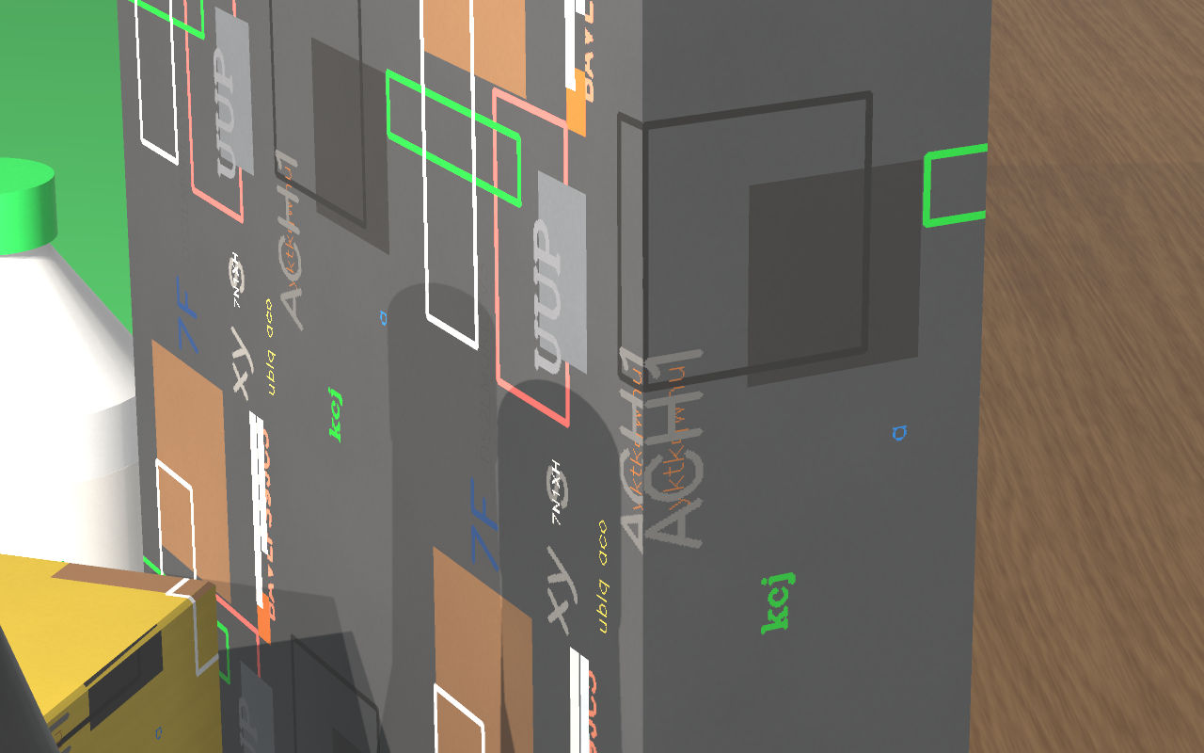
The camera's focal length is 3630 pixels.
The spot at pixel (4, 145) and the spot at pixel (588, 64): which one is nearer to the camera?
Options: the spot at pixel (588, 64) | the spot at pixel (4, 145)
the spot at pixel (588, 64)
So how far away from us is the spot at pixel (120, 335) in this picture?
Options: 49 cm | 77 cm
77 cm
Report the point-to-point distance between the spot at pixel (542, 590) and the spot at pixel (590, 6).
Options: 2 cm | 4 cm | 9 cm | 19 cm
9 cm
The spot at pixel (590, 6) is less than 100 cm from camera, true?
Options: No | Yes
Yes
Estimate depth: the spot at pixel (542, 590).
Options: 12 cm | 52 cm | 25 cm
52 cm
